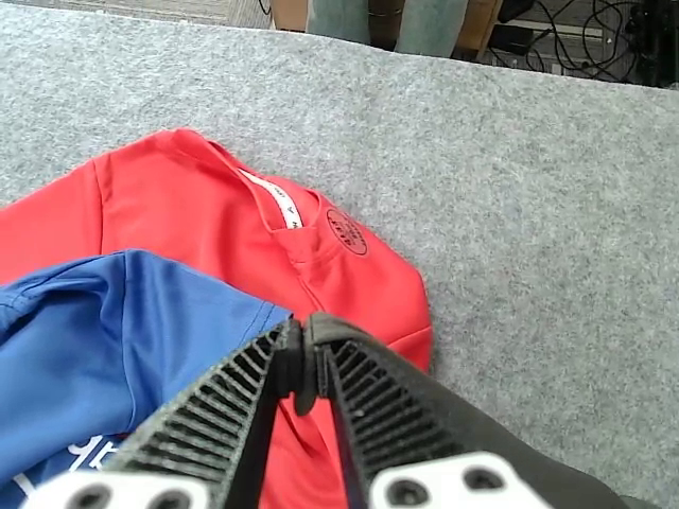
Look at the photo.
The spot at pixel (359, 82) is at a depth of 0.324 m.
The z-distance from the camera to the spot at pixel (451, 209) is 0.297 m.
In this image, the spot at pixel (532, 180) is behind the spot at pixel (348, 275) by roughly 0.055 m.
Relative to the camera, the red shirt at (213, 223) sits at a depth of 0.283 m.
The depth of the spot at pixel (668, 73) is 1.016 m.
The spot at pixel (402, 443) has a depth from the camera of 0.087 m.
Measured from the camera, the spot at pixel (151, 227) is 0.285 m away.
